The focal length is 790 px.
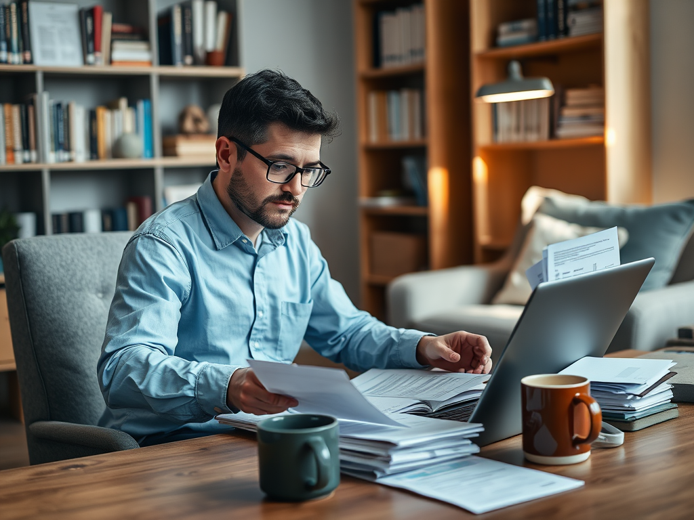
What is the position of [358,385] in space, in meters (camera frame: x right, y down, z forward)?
(0.02, 0.20, 1.27)

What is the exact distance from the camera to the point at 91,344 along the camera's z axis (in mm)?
1553

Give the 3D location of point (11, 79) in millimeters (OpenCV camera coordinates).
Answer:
(-1615, -868, 3801)

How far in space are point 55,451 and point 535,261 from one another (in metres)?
2.23

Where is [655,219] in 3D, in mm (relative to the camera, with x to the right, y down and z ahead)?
(1183, -157, 3029)

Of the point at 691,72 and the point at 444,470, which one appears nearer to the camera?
the point at 444,470

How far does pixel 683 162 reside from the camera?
11.6 ft

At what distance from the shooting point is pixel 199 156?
12.9 ft

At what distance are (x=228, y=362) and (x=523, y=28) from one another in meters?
2.78

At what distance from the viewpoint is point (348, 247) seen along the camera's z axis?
493 centimetres

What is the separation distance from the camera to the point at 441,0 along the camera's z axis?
404cm

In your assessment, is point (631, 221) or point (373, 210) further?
point (373, 210)

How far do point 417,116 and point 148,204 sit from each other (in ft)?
4.89

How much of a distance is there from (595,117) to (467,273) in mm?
892

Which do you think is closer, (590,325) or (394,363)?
(590,325)

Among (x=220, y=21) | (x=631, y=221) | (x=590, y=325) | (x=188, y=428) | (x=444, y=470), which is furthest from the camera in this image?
(x=220, y=21)

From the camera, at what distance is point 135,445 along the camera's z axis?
128 centimetres

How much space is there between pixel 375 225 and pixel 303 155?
3196 millimetres

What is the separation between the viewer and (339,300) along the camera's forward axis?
168 cm

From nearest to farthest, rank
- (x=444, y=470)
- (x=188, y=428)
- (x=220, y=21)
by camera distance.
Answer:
(x=444, y=470) → (x=188, y=428) → (x=220, y=21)

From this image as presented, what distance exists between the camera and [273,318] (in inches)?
61.4

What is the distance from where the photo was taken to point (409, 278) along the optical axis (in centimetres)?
336

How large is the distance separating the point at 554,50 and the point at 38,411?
3.07 metres
